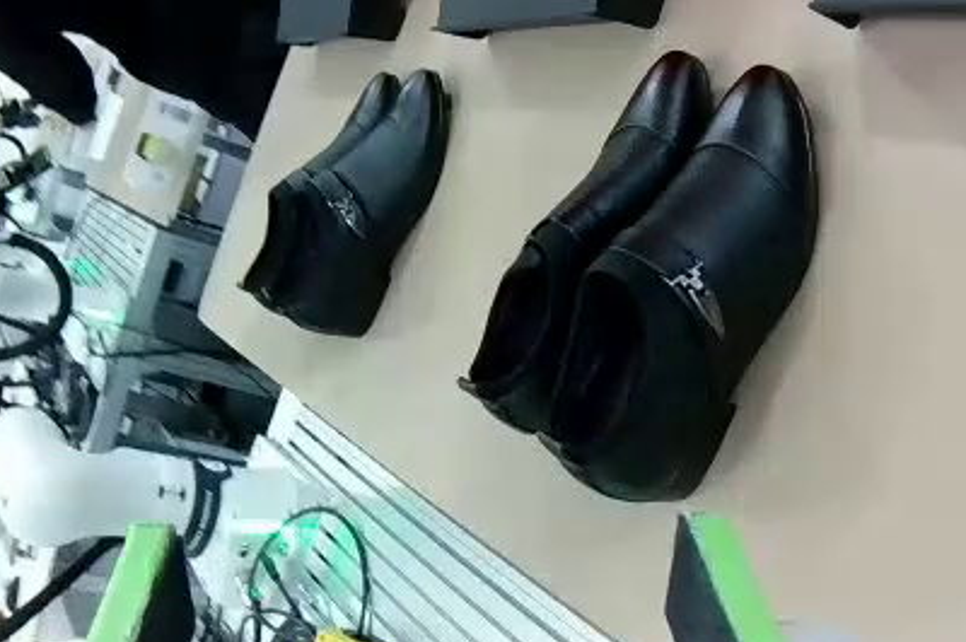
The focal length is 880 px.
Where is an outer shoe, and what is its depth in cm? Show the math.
Position in the image: (365, 201)
Endpoints: (304, 327), (427, 70)
Apparent size = sqrt((427 - 304)^2 + (327 - 70)^2) = 285 px
Physical size: about 27.2 cm
Distance = focal length * physical size / apparent size = 880 * 27.2 / 285 = 84.0 cm
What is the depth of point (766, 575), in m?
0.437
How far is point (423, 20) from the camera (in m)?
0.918
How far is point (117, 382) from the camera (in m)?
2.043
